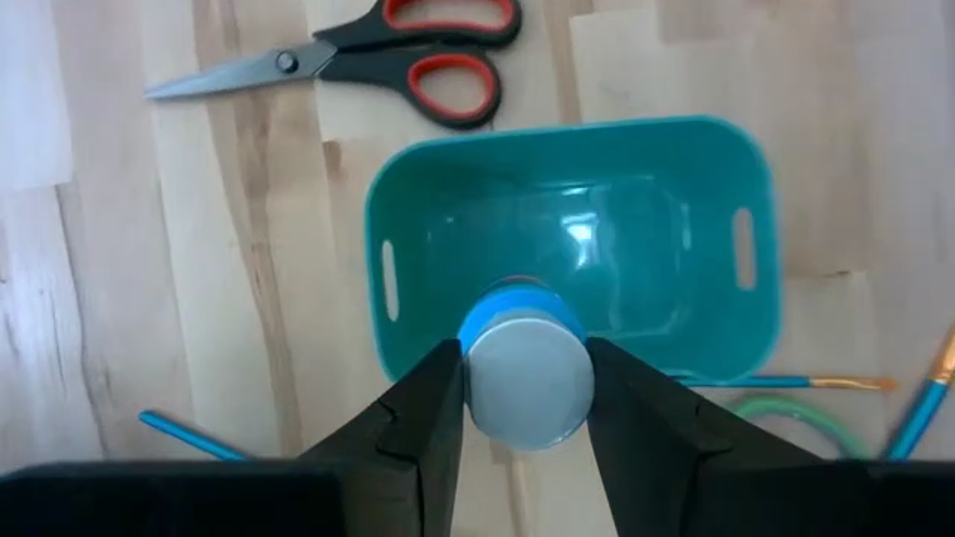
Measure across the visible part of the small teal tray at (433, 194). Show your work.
True size ~ 15.7 cm
Opposite edges: (366, 250), (778, 250)
Apparent size = 778 - 366 = 412 px
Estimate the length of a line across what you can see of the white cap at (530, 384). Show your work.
True size ~ 2.8 cm
Opposite edges: (526, 311), (534, 450)
Apparent size = sqrt((534 - 526)**2 + (450 - 311)**2) = 139 px
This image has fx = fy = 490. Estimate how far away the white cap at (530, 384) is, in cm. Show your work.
Depth = focal length * true size / apparent size = 490 * 2.8 / 139 = 9.9 cm
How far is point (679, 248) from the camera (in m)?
0.236
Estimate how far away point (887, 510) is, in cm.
3.6
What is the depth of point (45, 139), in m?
0.252
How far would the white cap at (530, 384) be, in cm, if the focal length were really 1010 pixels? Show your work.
Depth = focal length * true size / apparent size = 1010 * 2.8 / 139 = 20.3 cm
